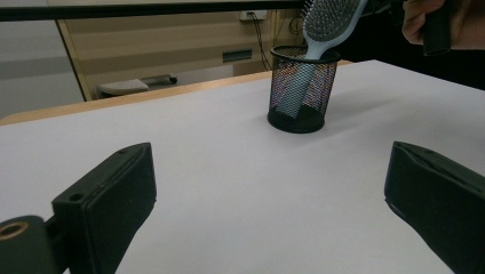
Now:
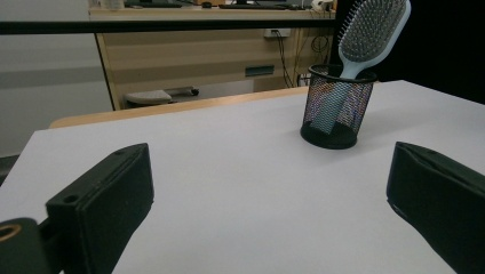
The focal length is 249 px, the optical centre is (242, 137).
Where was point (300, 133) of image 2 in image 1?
[266, 118]
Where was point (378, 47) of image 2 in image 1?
[340, 25]
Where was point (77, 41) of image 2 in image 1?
[36, 29]
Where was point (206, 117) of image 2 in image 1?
[171, 105]
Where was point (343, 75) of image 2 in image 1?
[308, 56]
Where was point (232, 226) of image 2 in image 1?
[188, 221]
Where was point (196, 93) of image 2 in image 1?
[174, 81]
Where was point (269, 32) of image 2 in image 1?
[245, 15]
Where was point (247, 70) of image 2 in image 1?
[225, 55]
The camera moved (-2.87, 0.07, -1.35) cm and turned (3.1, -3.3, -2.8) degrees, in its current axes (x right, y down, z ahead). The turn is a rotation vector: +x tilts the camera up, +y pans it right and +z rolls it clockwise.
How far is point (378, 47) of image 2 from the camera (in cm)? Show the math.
Same point in image 1: (340, 25)
Lens distortion: small
Without the rotation = (340, 25) rotated by (-3.1, 3.3, 2.8) degrees = (360, 43)
Parallax in x = 360 − 378 = -18 px
Pixels from centre = 360 − 242 = 118 px
Depth = (focal length × move right − pixels from centre × move ahead) / parallax = (249 × (-2.87) − 118 × (-1.35)) / (-18) = (-714.63 − (-159.3)) / (-18) = -555.33 / (-18) = 30.9 cm
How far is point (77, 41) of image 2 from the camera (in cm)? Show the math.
Same point in image 1: (36, 29)
Lens distortion: small
Without the rotation = (36, 29) rotated by (-3.1, 3.3, 2.8) degrees = (68, 40)
Parallax in x = 68 − 77 = -9 px, too small to triangulate
Estimated depth ≈ 113.8 cm
